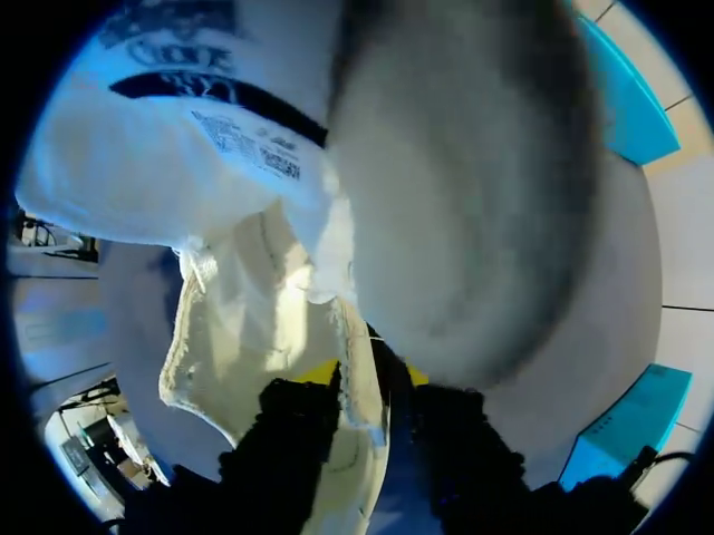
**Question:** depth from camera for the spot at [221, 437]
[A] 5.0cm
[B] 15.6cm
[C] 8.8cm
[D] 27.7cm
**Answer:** [B]

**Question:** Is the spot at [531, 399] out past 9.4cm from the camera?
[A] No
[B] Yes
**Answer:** [B]

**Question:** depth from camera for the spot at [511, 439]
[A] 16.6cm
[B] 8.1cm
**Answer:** [A]

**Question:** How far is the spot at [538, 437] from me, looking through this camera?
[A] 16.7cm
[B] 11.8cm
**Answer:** [A]

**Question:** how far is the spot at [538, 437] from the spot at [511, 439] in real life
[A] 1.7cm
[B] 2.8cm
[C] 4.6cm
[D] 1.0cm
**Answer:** [C]

